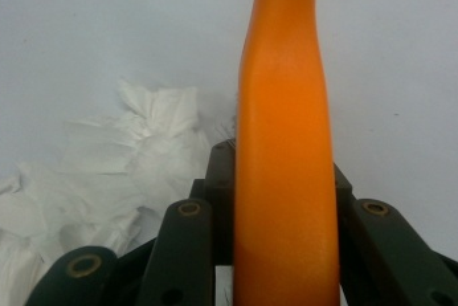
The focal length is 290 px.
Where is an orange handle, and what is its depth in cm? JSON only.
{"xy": [285, 237], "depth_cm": 6.7}
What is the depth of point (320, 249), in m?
0.07
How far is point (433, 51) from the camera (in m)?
0.16
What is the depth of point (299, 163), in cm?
7.4
